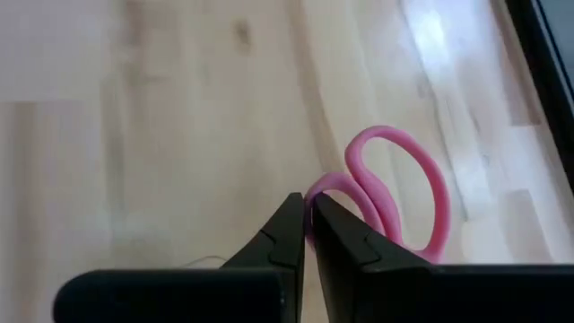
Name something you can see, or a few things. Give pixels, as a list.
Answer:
- scissors (394, 194)

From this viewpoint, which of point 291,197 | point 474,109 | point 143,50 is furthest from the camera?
point 474,109

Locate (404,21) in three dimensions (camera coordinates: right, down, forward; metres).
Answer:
(0.105, -0.124, 0.259)

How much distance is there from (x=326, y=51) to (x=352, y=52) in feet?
0.080

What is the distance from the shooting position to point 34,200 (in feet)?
0.499

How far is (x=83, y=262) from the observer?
155mm

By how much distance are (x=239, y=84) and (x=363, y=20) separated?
4.97 inches

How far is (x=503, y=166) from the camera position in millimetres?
268

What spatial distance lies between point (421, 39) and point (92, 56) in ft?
0.851

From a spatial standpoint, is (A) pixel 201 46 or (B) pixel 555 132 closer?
(A) pixel 201 46

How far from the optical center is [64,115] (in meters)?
0.163

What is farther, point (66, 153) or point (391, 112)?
point (391, 112)

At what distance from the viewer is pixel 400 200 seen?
8.68 inches

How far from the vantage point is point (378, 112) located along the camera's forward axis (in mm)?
233

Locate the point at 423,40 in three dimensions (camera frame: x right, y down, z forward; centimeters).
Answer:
(12.3, -10.8, 26.2)

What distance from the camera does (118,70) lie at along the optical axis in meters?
0.176

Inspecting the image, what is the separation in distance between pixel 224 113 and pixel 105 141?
0.072 meters

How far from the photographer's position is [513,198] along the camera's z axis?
264mm
